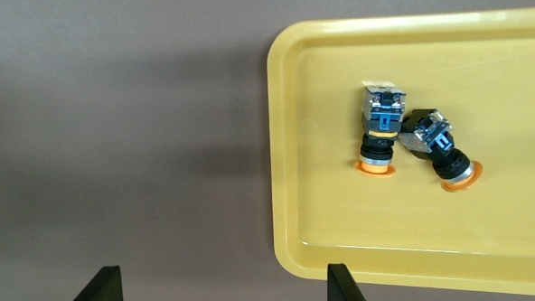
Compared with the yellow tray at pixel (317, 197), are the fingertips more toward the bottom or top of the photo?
bottom

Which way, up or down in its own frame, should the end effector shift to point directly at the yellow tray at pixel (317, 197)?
down

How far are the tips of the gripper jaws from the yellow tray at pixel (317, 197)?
22.5 cm

